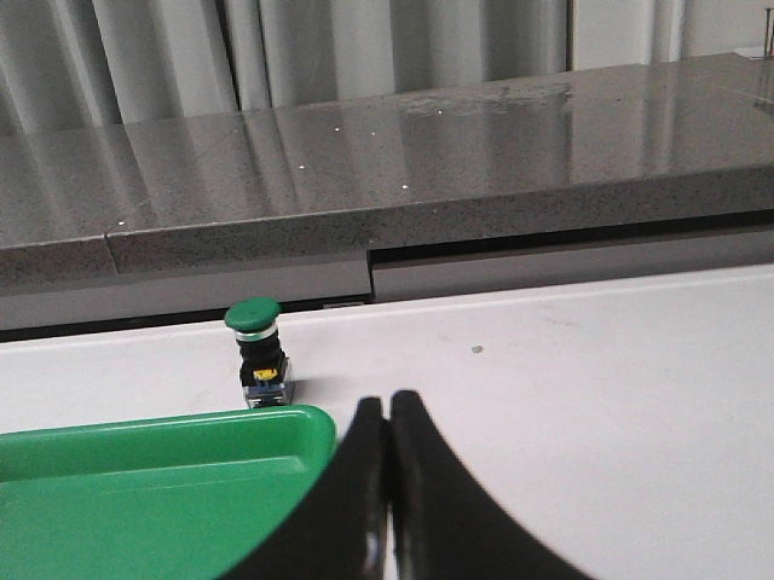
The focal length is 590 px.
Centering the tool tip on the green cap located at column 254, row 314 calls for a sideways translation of 9.2 cm to the left.
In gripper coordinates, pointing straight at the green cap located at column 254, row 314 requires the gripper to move down.
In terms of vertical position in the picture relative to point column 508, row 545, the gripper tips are further up.
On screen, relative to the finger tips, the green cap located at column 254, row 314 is higher.
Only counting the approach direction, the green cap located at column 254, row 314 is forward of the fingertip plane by 27.1 cm.
